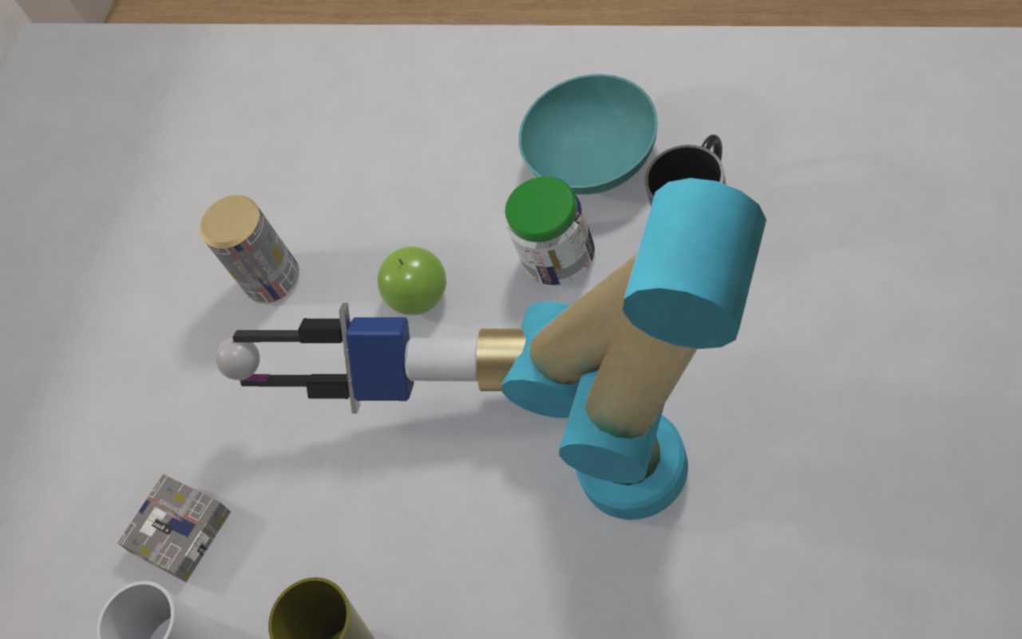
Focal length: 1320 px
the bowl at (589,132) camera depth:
1.46 metres
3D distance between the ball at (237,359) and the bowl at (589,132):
0.46 metres
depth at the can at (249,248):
1.37 metres
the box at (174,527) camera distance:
1.31 metres
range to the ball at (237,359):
1.28 metres
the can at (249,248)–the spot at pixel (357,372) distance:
0.20 metres
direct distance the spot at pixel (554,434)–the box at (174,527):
0.39 metres
